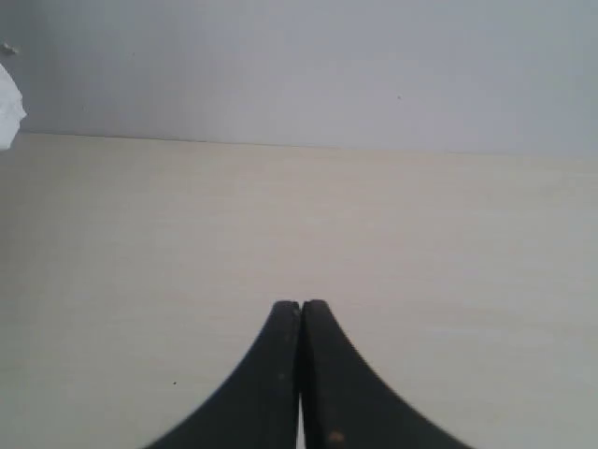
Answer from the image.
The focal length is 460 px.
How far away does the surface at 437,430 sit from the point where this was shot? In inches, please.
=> About 2.6 in
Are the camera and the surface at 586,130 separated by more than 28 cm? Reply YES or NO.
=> YES
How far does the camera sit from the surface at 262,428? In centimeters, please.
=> About 6.5 cm
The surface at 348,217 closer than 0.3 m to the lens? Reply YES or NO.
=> NO
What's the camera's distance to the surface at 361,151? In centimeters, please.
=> About 67.4 cm
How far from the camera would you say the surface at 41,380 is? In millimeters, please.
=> About 321 mm
